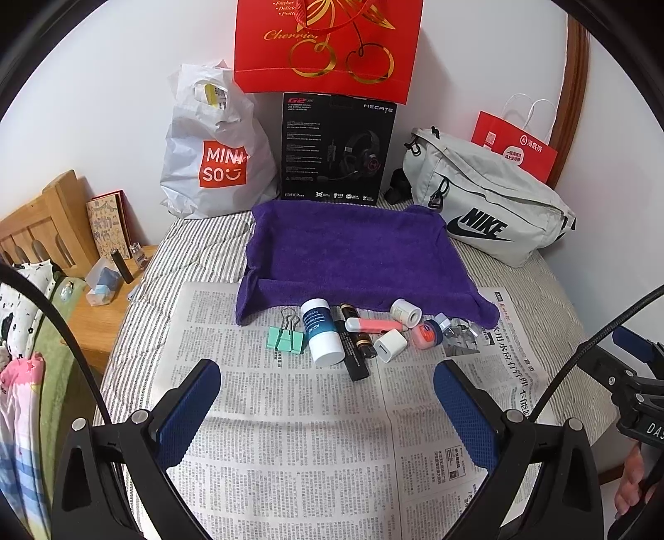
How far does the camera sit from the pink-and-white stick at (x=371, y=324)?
Its depth is about 30.3 cm.
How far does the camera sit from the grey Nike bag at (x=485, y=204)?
Its depth is about 40.7 cm.
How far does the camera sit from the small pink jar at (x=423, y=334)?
Its depth is about 30.4 cm.
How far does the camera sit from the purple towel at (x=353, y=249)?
Its depth is about 42.4 cm.
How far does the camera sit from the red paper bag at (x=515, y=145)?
Its depth is about 40.4 cm.
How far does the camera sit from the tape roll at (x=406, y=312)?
Its depth is about 30.7 cm.
